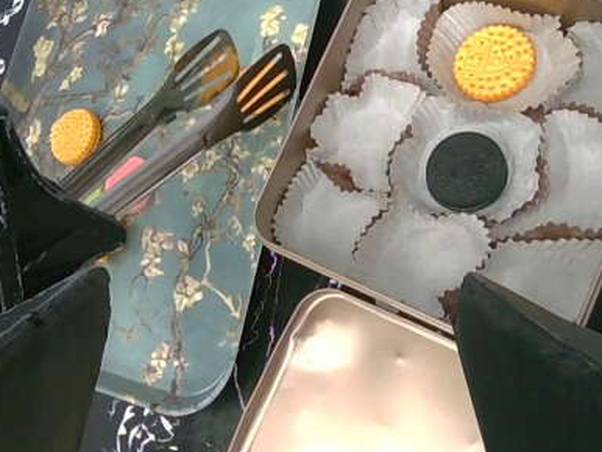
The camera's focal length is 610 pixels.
- Tell me whether the black disc at (468, 165) needs to go down or up in the image to reach the yellow disc at (496, 60).
- up
- Is the black disc at (468, 165) narrow enough to fit in a gripper that opens to 6 cm? Return a boolean.
- true
- Does the yellow disc at (496, 60) have a width above 2.4 cm? Return a boolean.
- true
